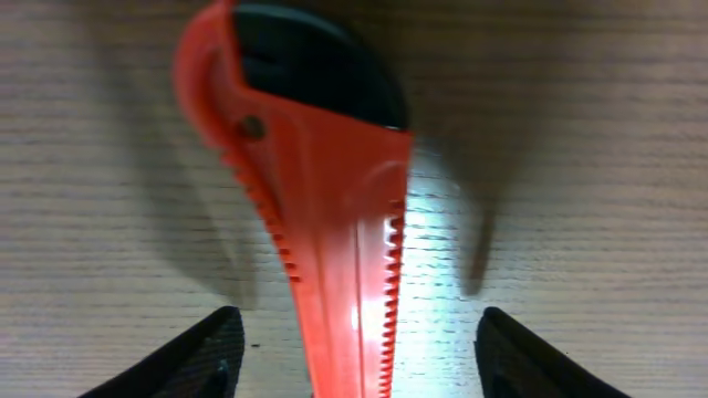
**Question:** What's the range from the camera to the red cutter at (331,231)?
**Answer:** I'd estimate 0.069 m.

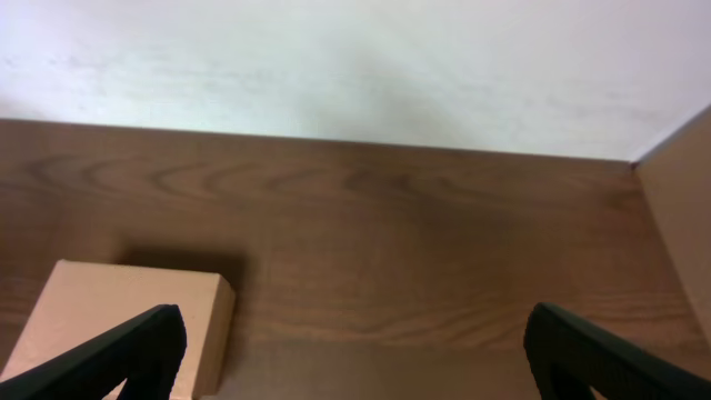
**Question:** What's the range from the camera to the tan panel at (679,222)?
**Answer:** I'd estimate 0.599 m.

